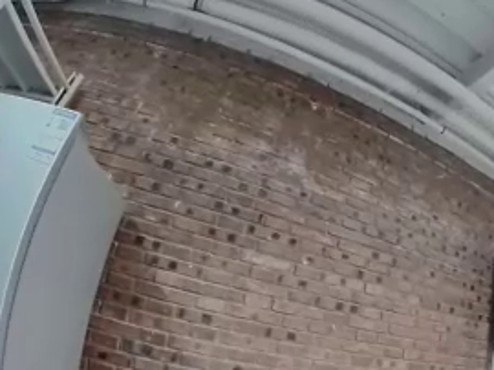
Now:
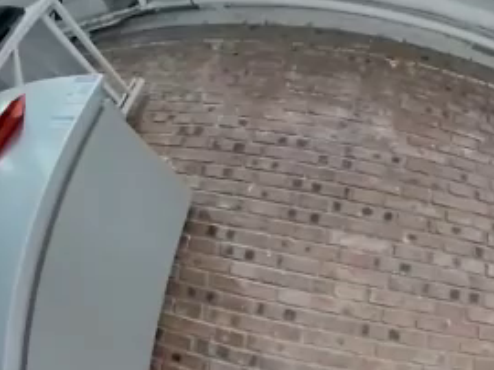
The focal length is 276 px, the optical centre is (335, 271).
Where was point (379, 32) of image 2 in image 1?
[308, 72]
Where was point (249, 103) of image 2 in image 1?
[182, 122]
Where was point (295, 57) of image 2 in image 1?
[230, 83]
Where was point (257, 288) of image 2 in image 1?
[178, 295]
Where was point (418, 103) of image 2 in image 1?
[328, 146]
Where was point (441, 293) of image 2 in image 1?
[329, 305]
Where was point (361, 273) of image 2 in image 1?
[267, 287]
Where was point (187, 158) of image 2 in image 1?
[118, 166]
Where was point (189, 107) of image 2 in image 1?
[124, 113]
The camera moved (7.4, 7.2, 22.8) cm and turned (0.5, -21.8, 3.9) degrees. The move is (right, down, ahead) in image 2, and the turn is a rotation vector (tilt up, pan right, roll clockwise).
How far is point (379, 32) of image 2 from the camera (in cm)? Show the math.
In image 1: (308, 72)
Lens distortion: too large to triangulate
Depth by eye ≈ 108.4 cm
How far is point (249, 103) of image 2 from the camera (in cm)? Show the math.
In image 1: (182, 122)
Lens distortion: too large to triangulate
Depth by eye ≈ 100.1 cm
